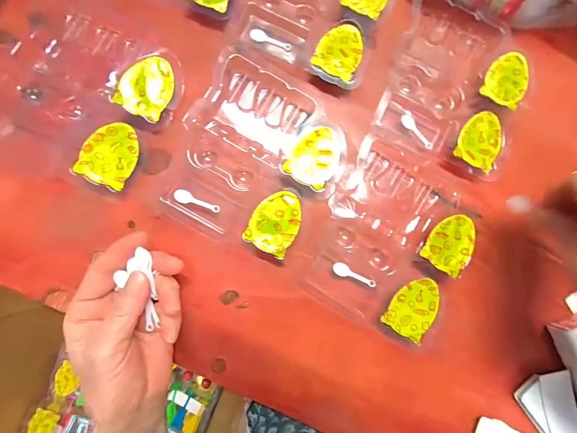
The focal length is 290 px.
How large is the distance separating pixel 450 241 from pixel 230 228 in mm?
191

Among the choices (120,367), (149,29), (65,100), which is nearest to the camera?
(120,367)

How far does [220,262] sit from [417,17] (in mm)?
293

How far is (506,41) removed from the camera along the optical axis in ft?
0.90

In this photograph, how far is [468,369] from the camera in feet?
0.84

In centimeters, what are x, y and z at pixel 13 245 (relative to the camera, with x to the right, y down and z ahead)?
(-23.4, 2.5, 24.4)

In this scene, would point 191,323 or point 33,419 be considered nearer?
point 191,323

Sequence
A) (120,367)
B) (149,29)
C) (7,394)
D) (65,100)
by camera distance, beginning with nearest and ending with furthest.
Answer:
(120,367) → (65,100) → (149,29) → (7,394)

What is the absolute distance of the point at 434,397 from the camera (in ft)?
0.83

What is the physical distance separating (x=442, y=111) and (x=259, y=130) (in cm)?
17.2

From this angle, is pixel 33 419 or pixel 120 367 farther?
pixel 33 419

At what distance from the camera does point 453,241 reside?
0.25 metres

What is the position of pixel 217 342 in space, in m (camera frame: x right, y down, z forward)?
(-0.060, 0.106, 0.241)

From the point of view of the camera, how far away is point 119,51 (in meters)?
0.26

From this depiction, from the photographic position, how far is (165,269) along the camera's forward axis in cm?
20.8

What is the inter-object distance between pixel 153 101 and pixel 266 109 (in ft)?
0.31

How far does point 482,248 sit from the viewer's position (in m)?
0.27

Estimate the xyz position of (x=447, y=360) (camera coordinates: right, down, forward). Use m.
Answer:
(0.142, 0.129, 0.257)

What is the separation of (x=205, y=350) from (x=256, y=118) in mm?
205

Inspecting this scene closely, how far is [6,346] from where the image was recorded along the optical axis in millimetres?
394

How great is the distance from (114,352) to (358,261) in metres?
0.19

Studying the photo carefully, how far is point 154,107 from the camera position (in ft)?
0.79
